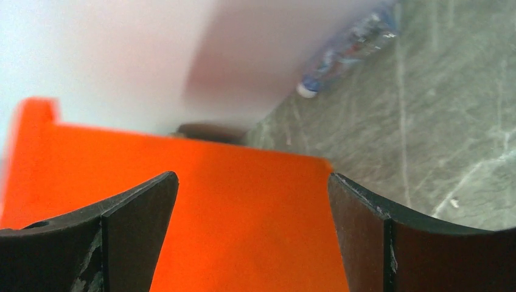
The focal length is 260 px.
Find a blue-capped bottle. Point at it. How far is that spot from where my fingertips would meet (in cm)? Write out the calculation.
Where the fingertips would meet: pixel (252, 178), depth ~ 14.9 cm
Blue-capped bottle: pixel (362, 39), depth ~ 33.8 cm
Forward = object depth - fingertip depth = 33.8 - 14.9 = 18.9 cm
Right of the fingertips ~ 13.5 cm
Down from the fingertips ~ -15.5 cm
Total distance = sqrt(forward**2 + right**2 + down**2) = sqrt(18.9**2 + 13.5**2 + (-15.5)**2) = 27.9 cm
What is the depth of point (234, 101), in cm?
55.5
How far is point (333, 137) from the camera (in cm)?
42.7
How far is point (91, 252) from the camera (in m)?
0.075
